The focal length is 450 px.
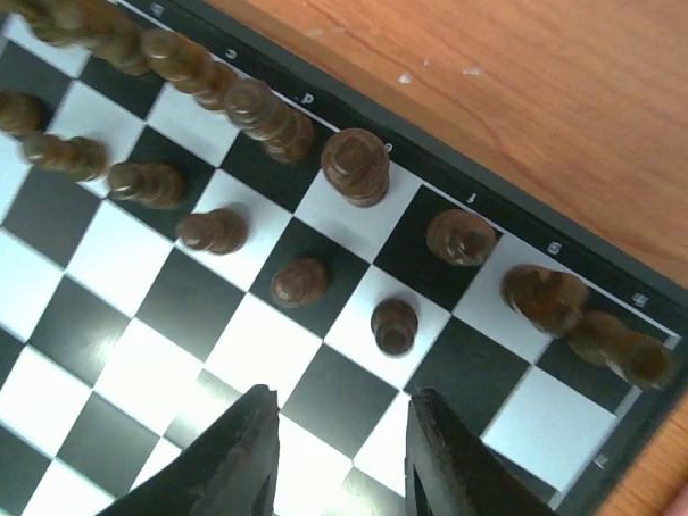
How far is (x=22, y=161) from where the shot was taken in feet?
0.536

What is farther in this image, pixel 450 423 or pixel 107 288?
pixel 107 288

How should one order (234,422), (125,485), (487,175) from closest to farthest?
(234,422), (487,175), (125,485)

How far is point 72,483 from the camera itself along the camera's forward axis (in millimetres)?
169

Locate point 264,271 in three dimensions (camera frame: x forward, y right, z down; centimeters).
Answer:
(15.5, -2.8, 0.5)

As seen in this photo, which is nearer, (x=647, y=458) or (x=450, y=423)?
(x=450, y=423)

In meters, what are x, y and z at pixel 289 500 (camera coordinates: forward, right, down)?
(0.160, -0.020, 0.087)

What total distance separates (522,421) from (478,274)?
52 mm

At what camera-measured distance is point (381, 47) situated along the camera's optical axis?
16.2 centimetres

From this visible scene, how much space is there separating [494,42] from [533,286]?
9.2 centimetres

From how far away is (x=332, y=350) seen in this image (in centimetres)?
15.4

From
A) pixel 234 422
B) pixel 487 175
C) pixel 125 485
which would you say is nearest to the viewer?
pixel 234 422

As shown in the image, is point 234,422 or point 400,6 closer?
point 234,422

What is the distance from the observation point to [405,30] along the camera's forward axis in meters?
0.161

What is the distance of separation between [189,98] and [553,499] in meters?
0.186

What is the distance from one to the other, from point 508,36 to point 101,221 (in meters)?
0.161

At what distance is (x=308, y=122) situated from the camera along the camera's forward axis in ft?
0.475

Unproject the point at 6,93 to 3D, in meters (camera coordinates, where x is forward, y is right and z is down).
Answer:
(0.151, -0.117, -0.057)

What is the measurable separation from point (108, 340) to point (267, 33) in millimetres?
129

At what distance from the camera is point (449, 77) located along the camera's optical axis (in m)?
0.160

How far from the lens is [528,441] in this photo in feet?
0.490

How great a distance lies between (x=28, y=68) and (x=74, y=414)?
129mm

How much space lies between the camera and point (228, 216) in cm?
14.7
